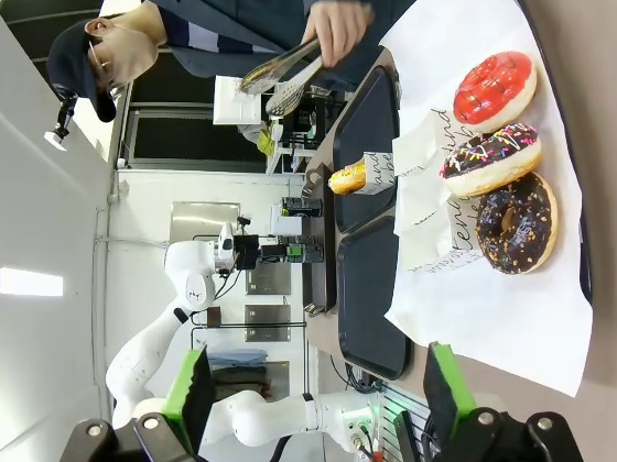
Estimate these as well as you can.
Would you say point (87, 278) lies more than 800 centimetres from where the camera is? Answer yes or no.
no
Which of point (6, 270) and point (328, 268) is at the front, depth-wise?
point (328, 268)
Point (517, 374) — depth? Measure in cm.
32.5
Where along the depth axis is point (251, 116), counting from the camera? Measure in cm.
333.0
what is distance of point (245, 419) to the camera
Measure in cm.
92.3
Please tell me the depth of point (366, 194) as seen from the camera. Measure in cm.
76.0
